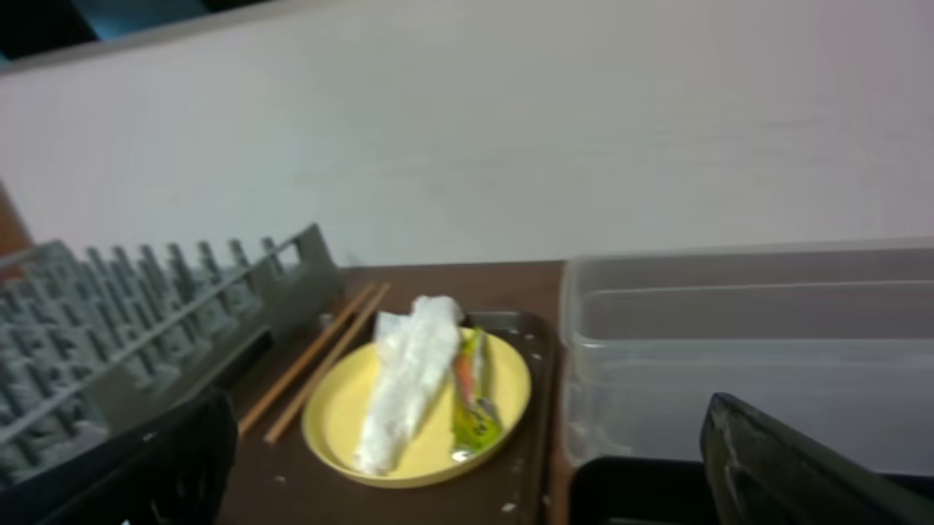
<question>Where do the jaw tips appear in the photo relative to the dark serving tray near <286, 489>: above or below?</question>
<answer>Above.</answer>
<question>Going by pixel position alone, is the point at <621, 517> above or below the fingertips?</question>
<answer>Below.</answer>
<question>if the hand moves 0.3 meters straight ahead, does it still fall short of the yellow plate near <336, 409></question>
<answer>No.</answer>
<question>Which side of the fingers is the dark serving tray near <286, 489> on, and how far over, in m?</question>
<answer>Left: 0.128 meters.</answer>
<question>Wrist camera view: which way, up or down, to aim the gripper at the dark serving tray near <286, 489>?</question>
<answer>Down.</answer>
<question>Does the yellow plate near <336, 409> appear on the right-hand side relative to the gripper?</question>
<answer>No.</answer>
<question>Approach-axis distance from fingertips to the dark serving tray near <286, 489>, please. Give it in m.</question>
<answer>0.167 meters.</answer>
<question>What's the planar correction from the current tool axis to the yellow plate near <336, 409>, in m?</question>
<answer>Left: 0.110 meters, down: 0.213 meters.</answer>
